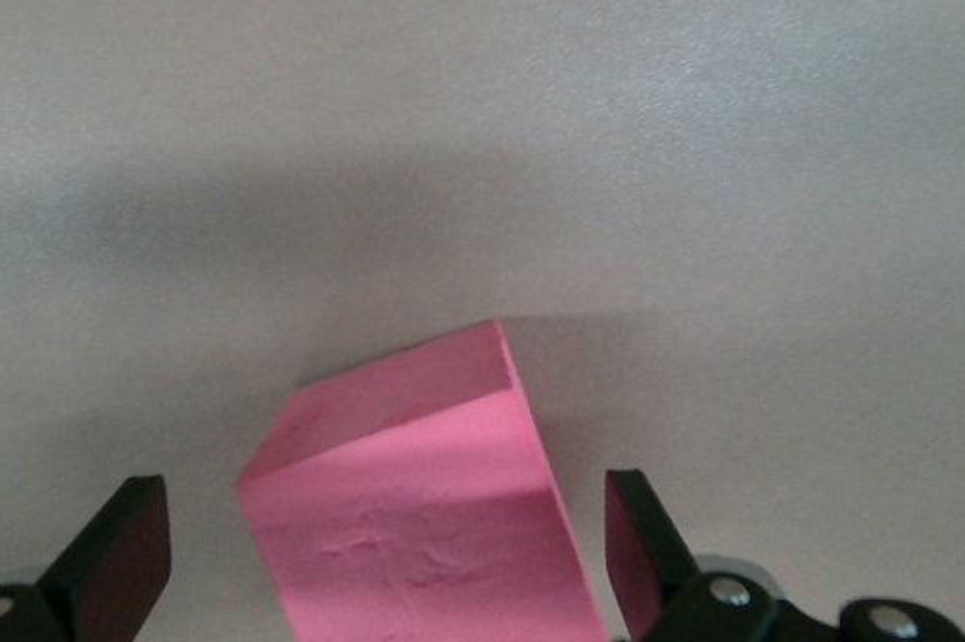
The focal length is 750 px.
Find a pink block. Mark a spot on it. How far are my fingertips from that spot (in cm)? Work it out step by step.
Where the fingertips would meet: at (387, 485), depth ≈ 16.4 cm
Pink block: at (403, 504), depth ≈ 14.2 cm
Ahead = object depth - fingertip depth = 14.2 - 16.4 = -2.2 cm
Right of the fingertips ≈ 0.5 cm
Down from the fingertips ≈ -0.4 cm
Total distance = sqrt(ahead^2 + right^2 + down^2) = sqrt((-2.2)^2 + 0.5^2 + (-0.4)^2) = 2.3 cm
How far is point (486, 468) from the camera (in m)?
0.14
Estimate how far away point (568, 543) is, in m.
0.14
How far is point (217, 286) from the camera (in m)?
0.20
